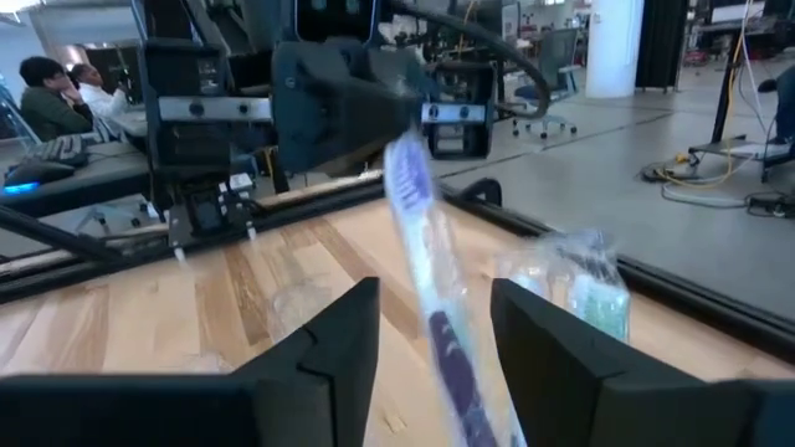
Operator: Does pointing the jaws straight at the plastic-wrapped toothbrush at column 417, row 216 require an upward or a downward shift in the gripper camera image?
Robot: Nudge it up.
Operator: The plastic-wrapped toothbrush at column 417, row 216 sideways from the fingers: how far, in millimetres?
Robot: Around 4 millimeters left.
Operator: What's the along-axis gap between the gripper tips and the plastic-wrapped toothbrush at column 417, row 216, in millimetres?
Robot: Still 29 millimeters.
